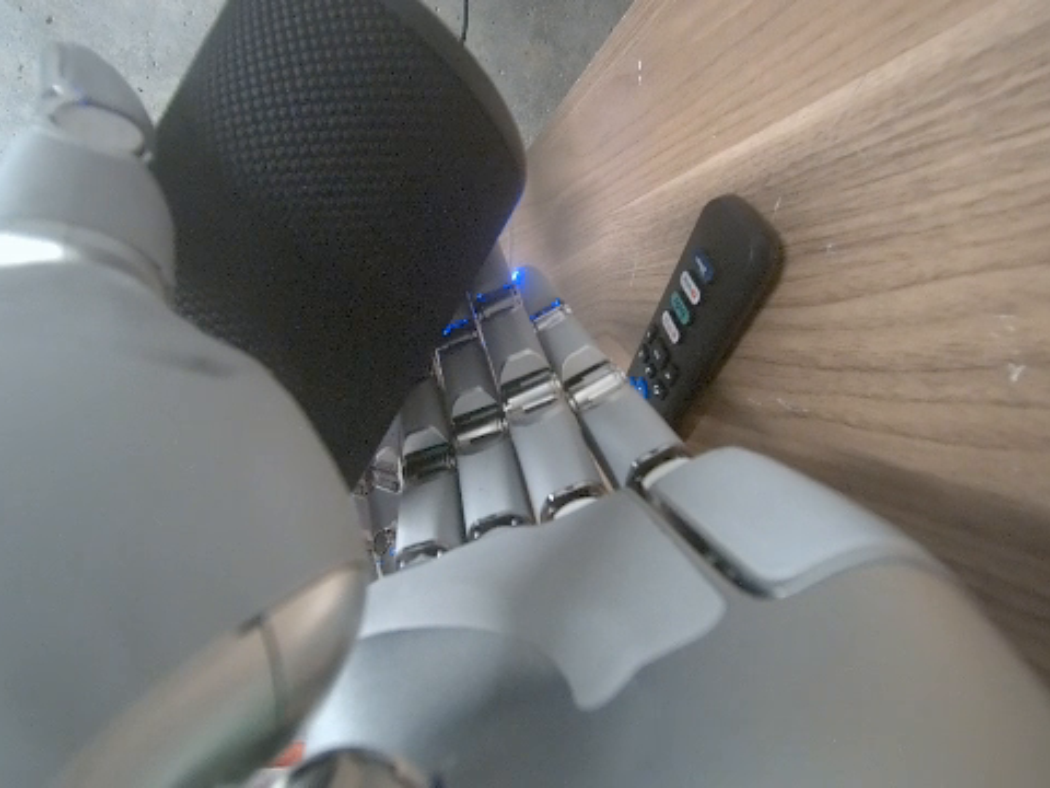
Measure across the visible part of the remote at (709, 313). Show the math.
Real size ≈ 3.4 cm
Edge pixels: (668, 289), (743, 334)
Size in the image = √((743 − 668)² + (334 − 289)²) = 87 px
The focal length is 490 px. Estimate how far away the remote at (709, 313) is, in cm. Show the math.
Distance = focal length × real size ÷ size in the image = 490 × 3.4 ÷ 87 = 19.1 cm
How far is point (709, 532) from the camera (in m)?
0.067
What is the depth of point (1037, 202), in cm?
10.8
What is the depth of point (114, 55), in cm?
62.6
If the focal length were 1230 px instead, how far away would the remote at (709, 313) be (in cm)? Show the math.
Distance = focal length × real size ÷ size in the image = 1230 × 3.4 ÷ 87 = 48.1 cm
